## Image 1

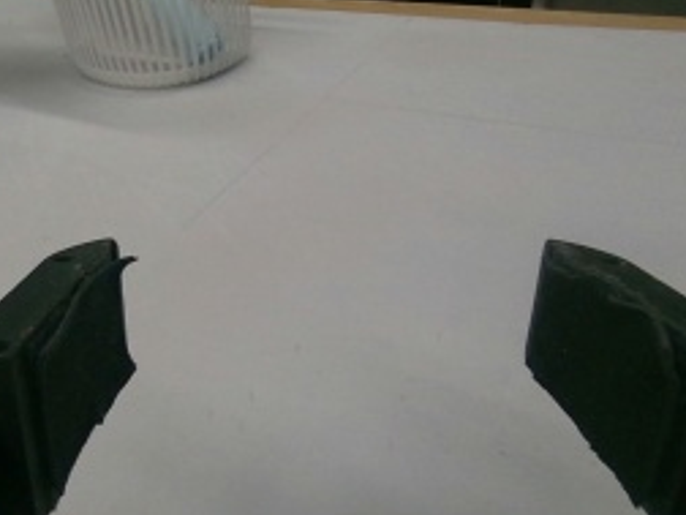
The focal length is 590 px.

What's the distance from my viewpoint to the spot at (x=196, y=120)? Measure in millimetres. 319 mm
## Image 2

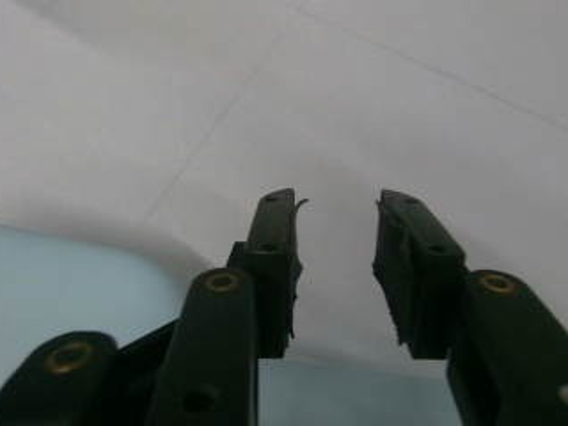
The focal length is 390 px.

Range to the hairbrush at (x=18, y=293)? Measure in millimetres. 169 mm
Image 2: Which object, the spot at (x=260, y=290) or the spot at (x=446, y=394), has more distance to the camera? the spot at (x=446, y=394)
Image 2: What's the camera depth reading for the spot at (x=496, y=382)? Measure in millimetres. 53 mm
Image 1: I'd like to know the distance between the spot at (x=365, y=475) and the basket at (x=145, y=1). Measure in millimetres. 280 mm
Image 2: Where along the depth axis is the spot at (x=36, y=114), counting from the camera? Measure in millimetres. 196 mm
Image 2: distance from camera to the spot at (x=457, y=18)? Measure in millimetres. 192 mm
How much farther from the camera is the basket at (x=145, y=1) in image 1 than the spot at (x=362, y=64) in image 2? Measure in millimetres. 129 mm
